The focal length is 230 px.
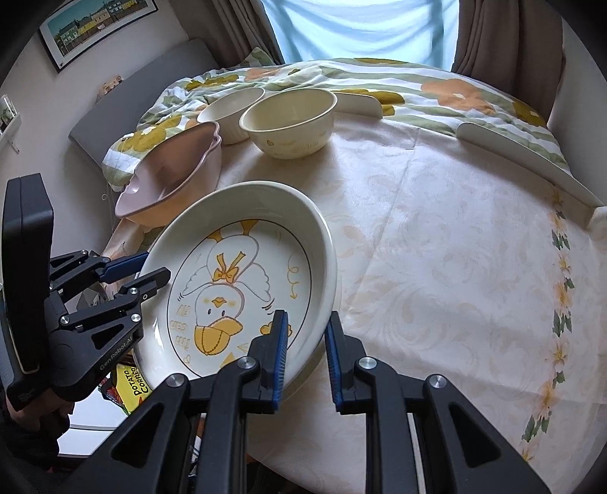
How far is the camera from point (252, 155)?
28.2 centimetres

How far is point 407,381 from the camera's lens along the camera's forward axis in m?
0.073

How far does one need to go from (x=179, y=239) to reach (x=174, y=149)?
177 millimetres

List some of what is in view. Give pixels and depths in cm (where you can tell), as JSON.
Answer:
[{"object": "snack bag", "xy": [129, 380]}, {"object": "pink heart-shaped bowl", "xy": [171, 178], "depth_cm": 29.8}, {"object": "small ribbed bowl", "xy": [227, 110], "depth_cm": 31.8}, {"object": "tablecloth", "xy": [455, 266], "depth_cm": 16.1}, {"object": "duck drawing", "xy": [242, 289], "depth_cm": 17.1}, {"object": "cream bowl", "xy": [290, 121]}]

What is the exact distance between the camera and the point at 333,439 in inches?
4.91

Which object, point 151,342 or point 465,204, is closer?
point 151,342

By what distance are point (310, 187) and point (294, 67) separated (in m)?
1.017

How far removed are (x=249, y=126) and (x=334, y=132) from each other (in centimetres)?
10.7

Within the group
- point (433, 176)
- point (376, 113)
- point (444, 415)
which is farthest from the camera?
point (376, 113)

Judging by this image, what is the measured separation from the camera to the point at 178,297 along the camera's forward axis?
0.594ft

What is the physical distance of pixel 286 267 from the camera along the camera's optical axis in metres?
0.165

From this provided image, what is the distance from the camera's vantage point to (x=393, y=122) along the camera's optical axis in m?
0.247

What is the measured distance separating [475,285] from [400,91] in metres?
0.785

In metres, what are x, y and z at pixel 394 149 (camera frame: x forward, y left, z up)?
(0.233, -0.104, 0.127)

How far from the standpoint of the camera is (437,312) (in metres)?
0.150

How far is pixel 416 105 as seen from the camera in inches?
21.76

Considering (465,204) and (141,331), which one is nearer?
(141,331)

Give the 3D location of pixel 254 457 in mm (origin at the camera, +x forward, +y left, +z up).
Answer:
(126, 37, -148)
